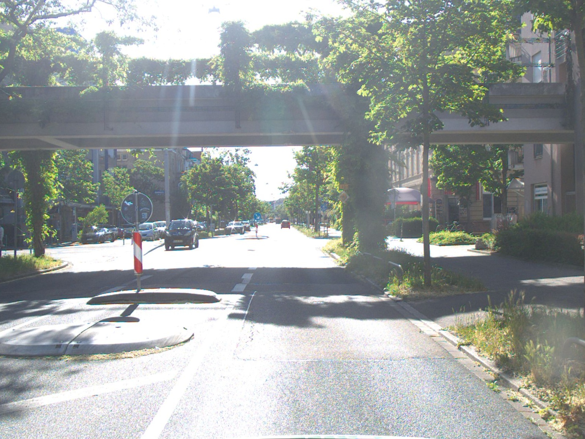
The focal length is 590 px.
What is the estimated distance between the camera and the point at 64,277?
702 inches

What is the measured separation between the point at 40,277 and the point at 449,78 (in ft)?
45.5

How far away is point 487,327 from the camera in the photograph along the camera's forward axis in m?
7.24

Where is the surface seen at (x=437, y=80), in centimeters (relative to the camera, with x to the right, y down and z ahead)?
(260, -236, 1049)

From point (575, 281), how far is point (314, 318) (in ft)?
19.8

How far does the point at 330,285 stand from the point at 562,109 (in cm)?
1388

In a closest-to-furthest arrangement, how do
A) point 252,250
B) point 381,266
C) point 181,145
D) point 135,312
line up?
point 135,312
point 381,266
point 181,145
point 252,250

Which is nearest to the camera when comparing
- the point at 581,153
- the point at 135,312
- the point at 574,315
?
the point at 574,315

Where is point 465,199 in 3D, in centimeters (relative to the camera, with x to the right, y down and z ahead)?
(1315, -148, 4469)

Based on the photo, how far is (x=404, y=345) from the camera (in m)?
7.18

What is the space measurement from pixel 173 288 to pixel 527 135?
1861 centimetres

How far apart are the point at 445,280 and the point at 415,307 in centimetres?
152

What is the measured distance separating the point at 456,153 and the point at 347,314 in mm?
27123

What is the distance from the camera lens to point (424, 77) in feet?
36.7

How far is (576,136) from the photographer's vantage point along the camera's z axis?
2205 centimetres

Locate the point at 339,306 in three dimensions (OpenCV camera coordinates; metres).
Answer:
(0.85, 1.48, 10.64)

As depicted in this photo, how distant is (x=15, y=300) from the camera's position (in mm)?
12624

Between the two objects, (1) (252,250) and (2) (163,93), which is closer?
(2) (163,93)

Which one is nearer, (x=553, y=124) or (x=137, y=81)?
(x=553, y=124)

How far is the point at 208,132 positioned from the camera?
22427 millimetres

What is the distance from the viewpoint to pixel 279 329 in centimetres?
840

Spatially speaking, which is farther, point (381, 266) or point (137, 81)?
point (137, 81)

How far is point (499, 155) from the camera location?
1576 inches
